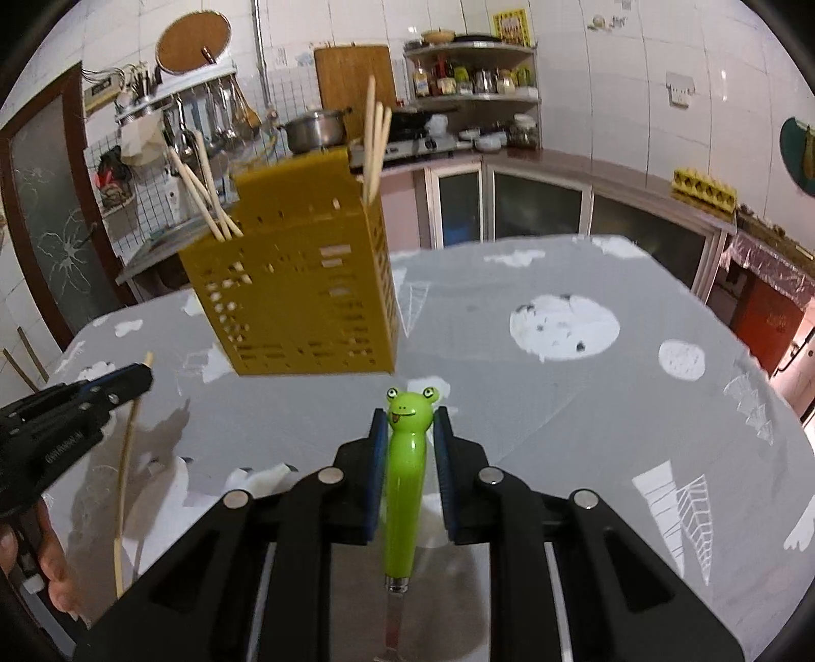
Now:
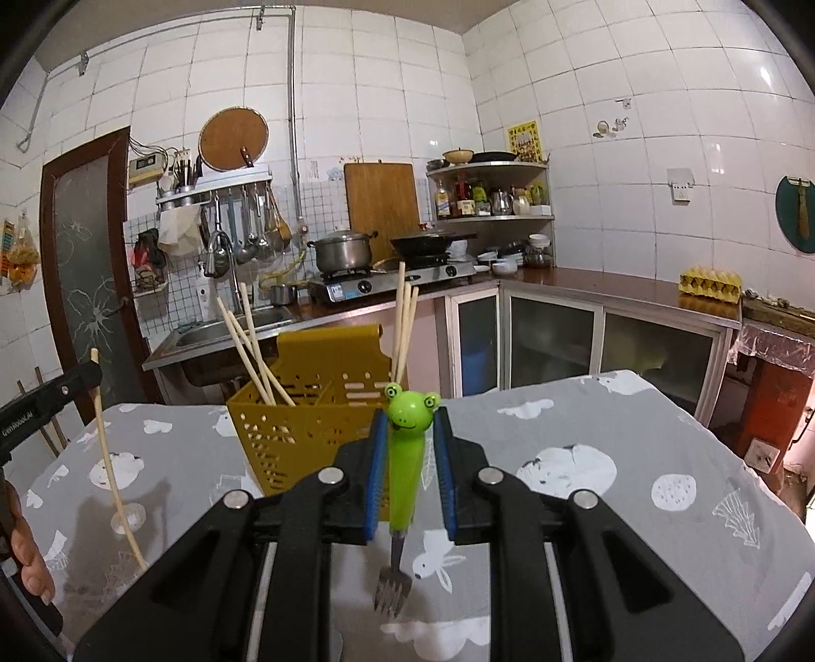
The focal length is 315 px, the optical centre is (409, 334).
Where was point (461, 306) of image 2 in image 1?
[442, 180]
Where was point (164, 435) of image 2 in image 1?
[134, 333]
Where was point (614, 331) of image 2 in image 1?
[602, 213]
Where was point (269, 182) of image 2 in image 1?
[233, 75]
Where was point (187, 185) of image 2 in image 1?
[147, 95]
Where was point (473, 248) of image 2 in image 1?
[454, 126]
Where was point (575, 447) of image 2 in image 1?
[572, 298]
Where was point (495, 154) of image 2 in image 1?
[479, 36]
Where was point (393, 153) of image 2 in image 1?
[367, 36]
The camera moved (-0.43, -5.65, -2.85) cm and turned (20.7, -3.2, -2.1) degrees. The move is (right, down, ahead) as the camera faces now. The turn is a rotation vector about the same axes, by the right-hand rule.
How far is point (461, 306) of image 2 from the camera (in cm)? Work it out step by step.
In image 1: (442, 180)
Lens distortion: too large to triangulate
Depth by eye ≈ 138.0 cm
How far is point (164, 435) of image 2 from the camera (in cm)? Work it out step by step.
In image 1: (134, 333)
Lens distortion: too large to triangulate
Depth by eye ≈ 37.8 cm
